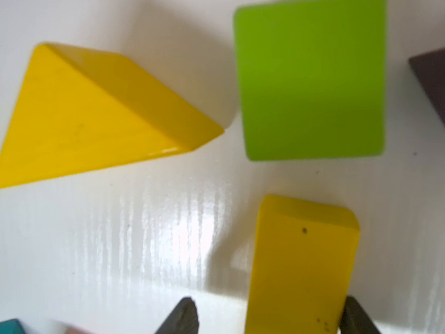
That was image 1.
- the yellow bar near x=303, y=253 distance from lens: 0.08m
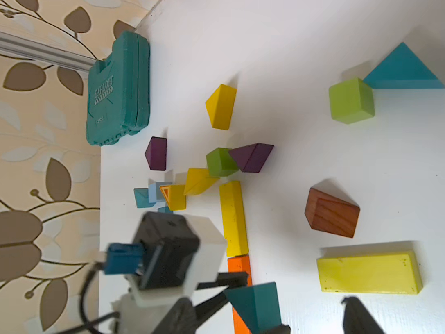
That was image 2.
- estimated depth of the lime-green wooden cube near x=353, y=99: 0.22m
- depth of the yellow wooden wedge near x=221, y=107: 0.39m
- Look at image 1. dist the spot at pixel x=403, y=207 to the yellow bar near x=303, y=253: 0.04m
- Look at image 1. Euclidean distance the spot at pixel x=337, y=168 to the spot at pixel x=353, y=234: 0.02m
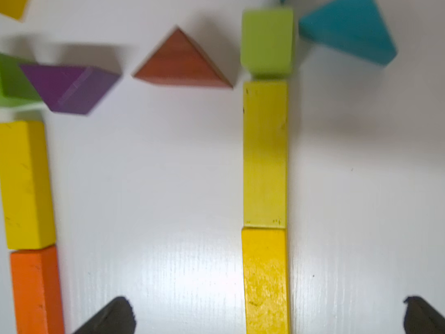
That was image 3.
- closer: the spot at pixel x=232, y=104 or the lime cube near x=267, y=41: The lime cube near x=267, y=41
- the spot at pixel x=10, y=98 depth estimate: 0.22m
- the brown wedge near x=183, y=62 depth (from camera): 0.18m
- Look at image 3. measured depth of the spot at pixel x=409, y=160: 0.17m
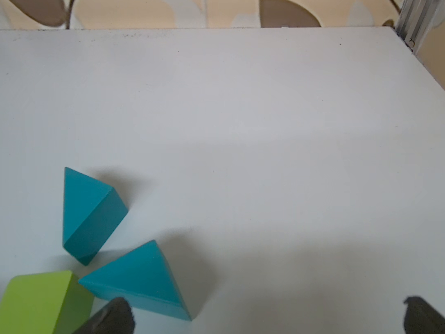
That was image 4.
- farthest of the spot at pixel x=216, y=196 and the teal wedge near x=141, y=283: The spot at pixel x=216, y=196
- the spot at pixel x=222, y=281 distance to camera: 0.18m
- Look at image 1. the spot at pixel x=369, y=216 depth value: 0.09m
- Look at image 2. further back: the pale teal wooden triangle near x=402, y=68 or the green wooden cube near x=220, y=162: The green wooden cube
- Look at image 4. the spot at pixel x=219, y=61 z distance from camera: 0.36m
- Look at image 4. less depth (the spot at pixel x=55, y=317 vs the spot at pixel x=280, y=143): The spot at pixel x=55, y=317
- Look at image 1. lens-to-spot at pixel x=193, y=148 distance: 0.07m
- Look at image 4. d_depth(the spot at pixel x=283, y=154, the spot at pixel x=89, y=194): 0.05m
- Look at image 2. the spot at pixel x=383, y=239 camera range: 0.23m
